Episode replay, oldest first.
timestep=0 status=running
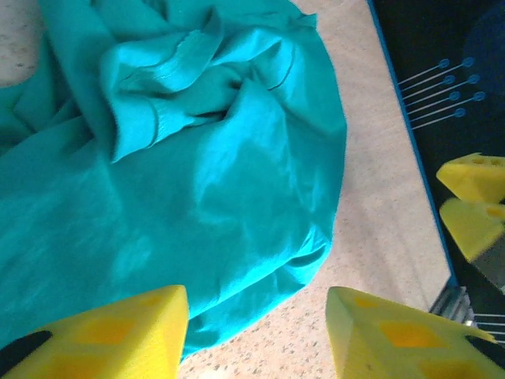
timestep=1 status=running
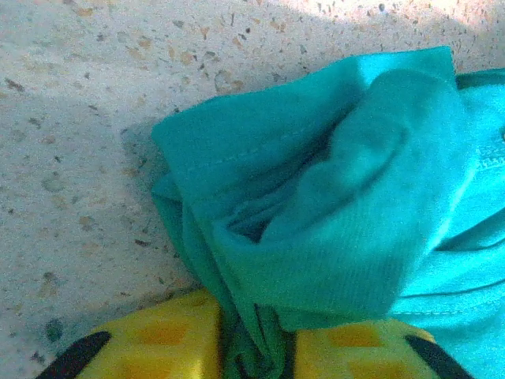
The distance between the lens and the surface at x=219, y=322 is 0.071 metres.
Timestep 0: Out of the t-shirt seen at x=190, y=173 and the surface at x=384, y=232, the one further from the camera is the surface at x=384, y=232.
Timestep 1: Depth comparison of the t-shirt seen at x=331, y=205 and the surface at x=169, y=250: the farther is the surface at x=169, y=250.
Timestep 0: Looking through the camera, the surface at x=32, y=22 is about 0.180 metres away.
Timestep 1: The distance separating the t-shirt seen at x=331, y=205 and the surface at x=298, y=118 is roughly 0.027 metres.
